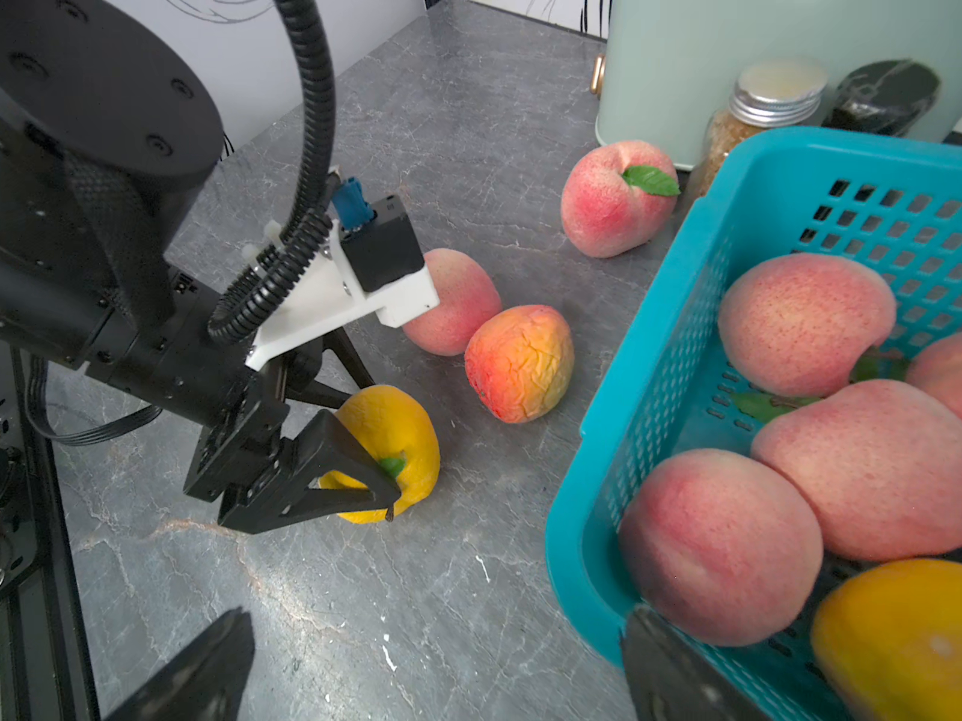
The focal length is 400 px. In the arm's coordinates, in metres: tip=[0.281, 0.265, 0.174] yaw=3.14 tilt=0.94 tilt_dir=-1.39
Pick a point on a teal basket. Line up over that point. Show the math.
Teal basket: pixel (907, 231)
Going straight down, the gripper lands at: (504, 576)
Offset right in the image ≈ 0.223 m
Offset up in the image ≈ 0.150 m
Image right, in the arm's axes = (cos(yaw), sin(yaw)) = (cos(3.14), sin(3.14)) = (-1.000, 0.002)
Image up, in the arm's axes = (-sin(yaw), cos(yaw)) = (-0.002, -1.000)
Move = offset right × image right + offset up × image up = 0.223 × (-1.000, 0.002) + 0.150 × (-0.002, -1.000) = (-0.223, -0.150) m
Goal = tip + move = (0.281, 0.265) + (-0.223, -0.150) = (0.058, 0.115) m
Length of the move = √((-0.223)² + (-0.150)²) = 0.269 m
Lined up to begin with (within 0.02 m)? 0.269 ≥ 0.02, so no
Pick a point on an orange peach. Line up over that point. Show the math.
Orange peach: pixel (518, 354)
Going straight down, the gripper lands at: (504, 576)
Offset right in the image ≈ 0.021 m
Offset up in the image ≈ 0.110 m
Image right, in the arm's axes = (cos(yaw), sin(yaw)) = (cos(3.14), sin(3.14)) = (-1.000, 0.002)
Image up, in the arm's axes = (-sin(yaw), cos(yaw)) = (-0.002, -1.000)
Move = offset right × image right + offset up × image up = 0.021 × (-1.000, 0.002) + 0.110 × (-0.002, -1.000) = (-0.021, -0.110) m
Goal = tip + move = (0.281, 0.265) + (-0.021, -0.110) = (0.260, 0.155) m
Length of the move = √((-0.021)² + (-0.110)²) = 0.112 m
Lined up to begin with (within 0.02 m)? 0.112 ≥ 0.02, so no
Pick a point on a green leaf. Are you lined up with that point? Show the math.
Green leaf: pixel (650, 178)
Going straight down, the gripper lands at: (504, 576)
Offset right in the image ≈ 0.119 m
Offset up in the image ≈ 0.226 m
Image right, in the arm's axes = (cos(yaw), sin(yaw)) = (cos(3.14), sin(3.14)) = (-1.000, 0.002)
Image up, in the arm's axes = (-sin(yaw), cos(yaw)) = (-0.002, -1.000)
Move = offset right × image right + offset up × image up = 0.119 × (-1.000, 0.002) + 0.226 × (-0.002, -1.000) = (-0.119, -0.226) m
Goal = tip + move = (0.281, 0.265) + (-0.119, -0.226) = (0.162, 0.039) m
Length of the move = √((-0.119)² + (-0.226)²) = 0.255 m
Lined up (within 0.02 m)? 0.255 ≥ 0.02, so no
